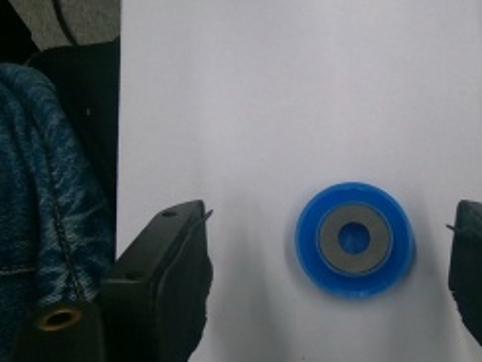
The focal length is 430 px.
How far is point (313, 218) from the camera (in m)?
0.108
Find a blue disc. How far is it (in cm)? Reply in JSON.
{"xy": [354, 242], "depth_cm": 10.7}
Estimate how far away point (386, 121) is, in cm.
11.9
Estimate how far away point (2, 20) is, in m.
0.351
